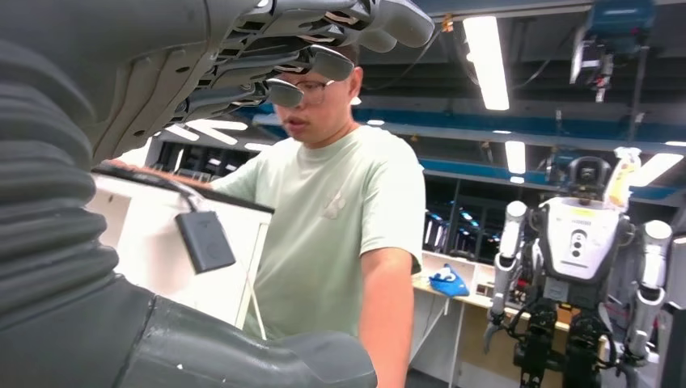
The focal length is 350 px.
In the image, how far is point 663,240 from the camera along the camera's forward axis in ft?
4.608

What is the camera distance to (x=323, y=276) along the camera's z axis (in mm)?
677

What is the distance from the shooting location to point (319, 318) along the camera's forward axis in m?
0.683
